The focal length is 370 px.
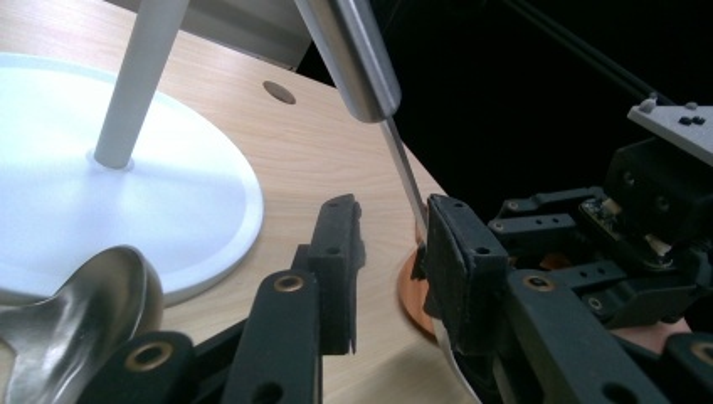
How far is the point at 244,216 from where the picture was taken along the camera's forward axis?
0.884 ft

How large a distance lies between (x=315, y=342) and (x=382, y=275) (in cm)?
28.4

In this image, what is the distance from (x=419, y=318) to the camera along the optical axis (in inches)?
12.25

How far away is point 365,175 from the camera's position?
465 millimetres

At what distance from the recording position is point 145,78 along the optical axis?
0.20 meters

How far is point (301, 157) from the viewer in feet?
1.32

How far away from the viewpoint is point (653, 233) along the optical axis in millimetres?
167

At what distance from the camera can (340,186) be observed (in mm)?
409

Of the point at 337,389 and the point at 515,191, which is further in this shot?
the point at 515,191

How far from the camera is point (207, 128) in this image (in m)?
0.32

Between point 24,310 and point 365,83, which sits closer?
point 365,83

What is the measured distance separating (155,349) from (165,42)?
7.30 inches

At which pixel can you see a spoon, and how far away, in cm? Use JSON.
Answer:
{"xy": [76, 310], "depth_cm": 15.3}

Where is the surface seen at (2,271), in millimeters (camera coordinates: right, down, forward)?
(-153, 30, 156)

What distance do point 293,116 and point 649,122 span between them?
1.234 ft

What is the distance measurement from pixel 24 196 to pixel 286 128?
10.82 inches

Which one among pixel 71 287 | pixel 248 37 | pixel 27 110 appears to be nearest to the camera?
pixel 71 287

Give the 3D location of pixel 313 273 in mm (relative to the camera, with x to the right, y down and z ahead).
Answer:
(-9, 15, 78)
